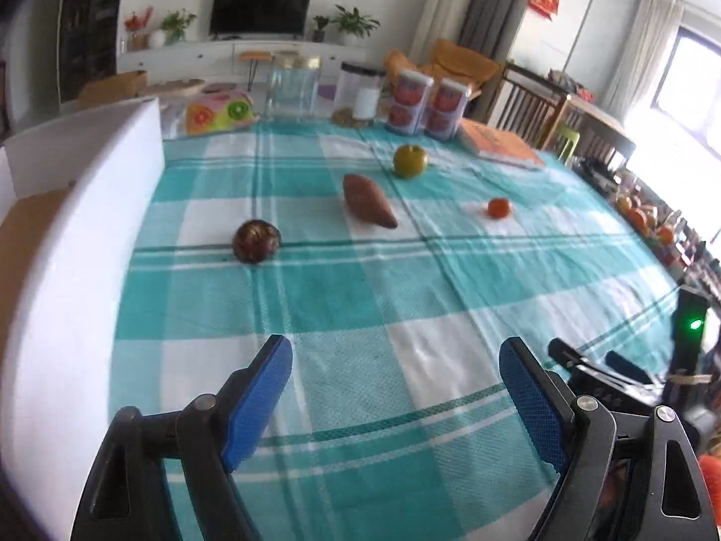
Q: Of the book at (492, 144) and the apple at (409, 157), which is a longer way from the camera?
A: the book
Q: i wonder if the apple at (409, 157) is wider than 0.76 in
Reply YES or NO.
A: YES
